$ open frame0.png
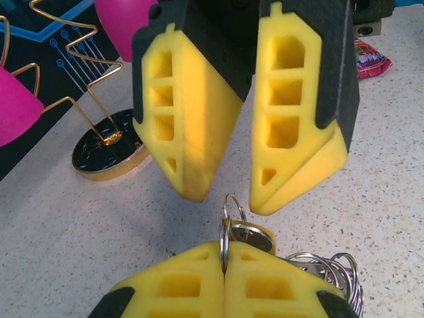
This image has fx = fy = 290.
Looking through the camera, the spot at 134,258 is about 34.7 cm away.
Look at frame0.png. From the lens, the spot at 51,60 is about 63.7 cm away.
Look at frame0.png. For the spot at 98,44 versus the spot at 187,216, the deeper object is the spot at 98,44.
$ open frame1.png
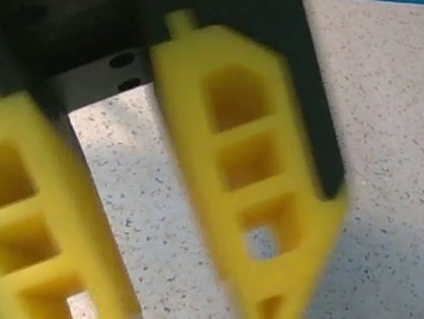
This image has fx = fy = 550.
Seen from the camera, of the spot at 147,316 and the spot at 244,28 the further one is the spot at 147,316.
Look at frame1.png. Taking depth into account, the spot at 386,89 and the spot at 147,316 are 29.4 cm apart.
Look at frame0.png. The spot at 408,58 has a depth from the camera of 41.9 cm.
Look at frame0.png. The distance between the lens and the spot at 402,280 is 24.2 cm.
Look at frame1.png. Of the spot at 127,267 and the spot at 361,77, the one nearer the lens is the spot at 127,267.
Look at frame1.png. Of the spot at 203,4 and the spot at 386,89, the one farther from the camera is the spot at 386,89.
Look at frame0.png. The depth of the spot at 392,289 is 24.0 cm.
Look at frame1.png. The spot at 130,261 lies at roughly 33.0 cm from the camera.
